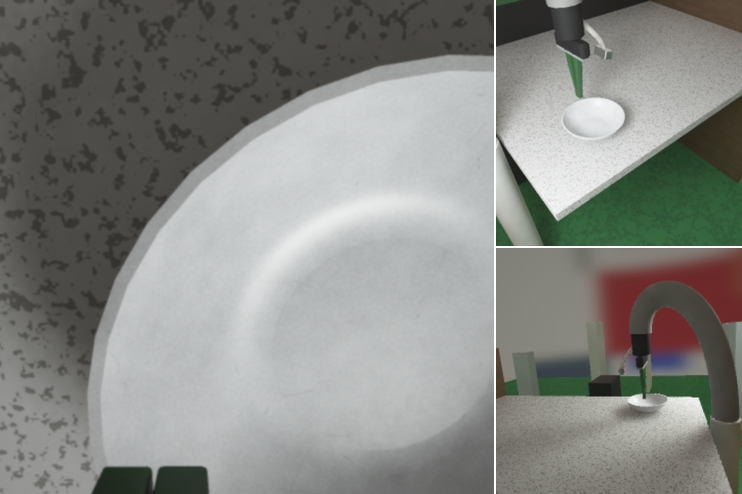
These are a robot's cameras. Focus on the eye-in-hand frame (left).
From the fingertips, the distance to the bowl comes to 86 mm.
